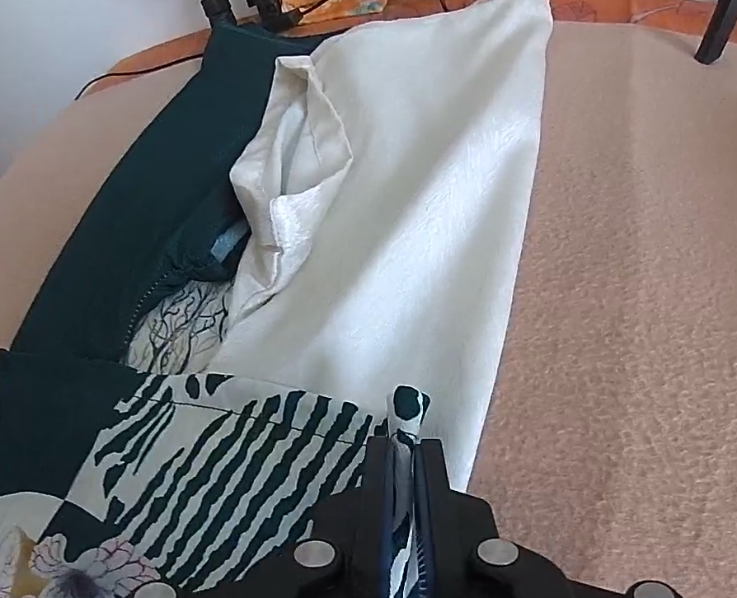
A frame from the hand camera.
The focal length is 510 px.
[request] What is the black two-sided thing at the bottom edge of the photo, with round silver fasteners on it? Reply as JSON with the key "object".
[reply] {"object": "gripper"}
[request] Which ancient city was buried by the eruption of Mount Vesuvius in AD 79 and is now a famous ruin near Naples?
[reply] Pompeii
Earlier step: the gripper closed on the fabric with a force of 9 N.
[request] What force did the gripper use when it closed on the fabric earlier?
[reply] It closed with a force of 9 N.
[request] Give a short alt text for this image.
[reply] Gripper holding patterned fabric
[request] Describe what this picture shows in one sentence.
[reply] A dark gripper pinches the edge of a patterned piece of fabric, with white and dark green cloth lying beyond it on a peach-coloured covered surface.
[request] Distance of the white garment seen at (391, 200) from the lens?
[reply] ~19.9 centimeters
